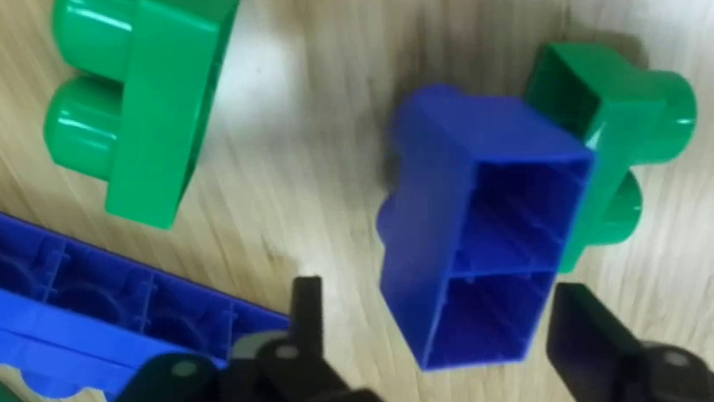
Please tell me the depth of pixel (1, 224) as seen from the camera. Answer in a sentence.
It's about 20.9 cm away.
What's the distance to the blue brick at pixel (427, 214) from the camera position? Tell me briefly.
About 16.3 cm from the camera.
Which one's further back, the green brick at pixel (610, 139) or pixel (678, 49)? Tell me briefly.
Looks like pixel (678, 49).
Report the depth value at pixel (58, 92). Tell me briefly.
Depth: 16.4 cm.
Which object lies further away from the lens, pixel (399, 224) or pixel (452, 378)? Tell me briefly.
Pixel (452, 378).
Which is at a greater distance from the camera, pixel (488, 249) or pixel (224, 296)? Answer in a sentence.
That would be pixel (224, 296).
